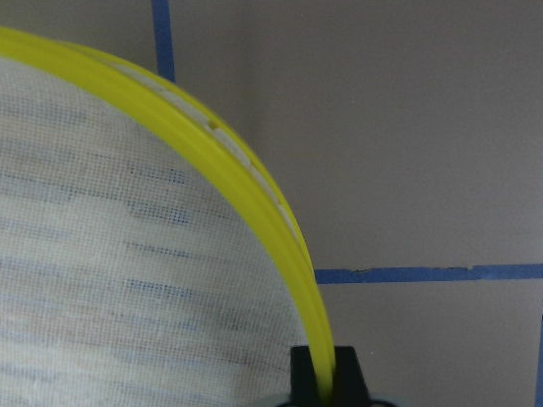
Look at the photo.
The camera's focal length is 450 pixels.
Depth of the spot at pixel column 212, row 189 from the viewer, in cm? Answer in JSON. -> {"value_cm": 15.0}
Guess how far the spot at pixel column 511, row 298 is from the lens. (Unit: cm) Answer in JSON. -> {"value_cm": 28.9}
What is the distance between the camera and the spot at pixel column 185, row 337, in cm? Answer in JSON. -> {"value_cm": 17.0}
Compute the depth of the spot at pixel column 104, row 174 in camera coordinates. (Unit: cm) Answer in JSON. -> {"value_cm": 15.5}
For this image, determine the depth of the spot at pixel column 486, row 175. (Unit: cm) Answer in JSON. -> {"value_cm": 27.5}
